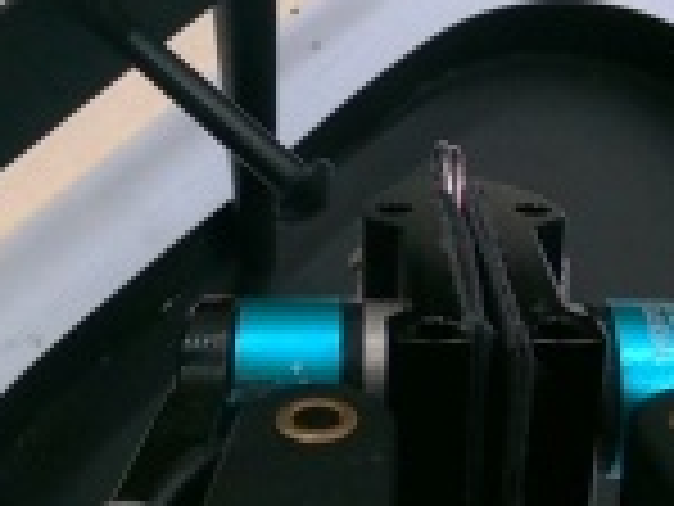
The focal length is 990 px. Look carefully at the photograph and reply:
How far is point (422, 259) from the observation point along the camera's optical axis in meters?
0.10

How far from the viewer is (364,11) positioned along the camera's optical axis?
35.0 cm

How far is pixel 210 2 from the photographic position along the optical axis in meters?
0.14

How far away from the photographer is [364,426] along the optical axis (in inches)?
2.87

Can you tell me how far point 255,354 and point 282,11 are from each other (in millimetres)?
282

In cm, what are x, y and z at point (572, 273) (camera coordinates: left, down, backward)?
(-7.5, 0.6, -31.4)

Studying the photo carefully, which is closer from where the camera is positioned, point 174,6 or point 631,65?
point 174,6

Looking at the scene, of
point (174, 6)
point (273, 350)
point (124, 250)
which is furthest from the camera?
point (124, 250)

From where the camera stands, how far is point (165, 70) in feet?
0.42

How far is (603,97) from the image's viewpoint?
33.6 centimetres

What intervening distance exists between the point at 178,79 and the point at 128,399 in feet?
0.61

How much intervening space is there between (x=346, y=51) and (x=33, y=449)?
0.17 metres

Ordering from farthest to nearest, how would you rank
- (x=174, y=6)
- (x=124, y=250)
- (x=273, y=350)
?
1. (x=124, y=250)
2. (x=174, y=6)
3. (x=273, y=350)

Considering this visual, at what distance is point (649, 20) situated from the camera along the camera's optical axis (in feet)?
1.03

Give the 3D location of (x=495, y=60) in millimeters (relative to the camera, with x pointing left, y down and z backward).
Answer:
(-55, -66, -335)

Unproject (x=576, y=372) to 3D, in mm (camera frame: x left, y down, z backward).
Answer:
(-20, 10, -82)

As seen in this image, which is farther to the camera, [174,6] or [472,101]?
[472,101]

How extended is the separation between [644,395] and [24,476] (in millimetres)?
239

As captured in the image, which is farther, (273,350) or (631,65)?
(631,65)

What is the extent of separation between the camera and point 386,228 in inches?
4.44

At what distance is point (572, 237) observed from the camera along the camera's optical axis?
31.8 centimetres

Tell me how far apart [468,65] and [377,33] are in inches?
1.43

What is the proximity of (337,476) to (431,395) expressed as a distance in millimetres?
19
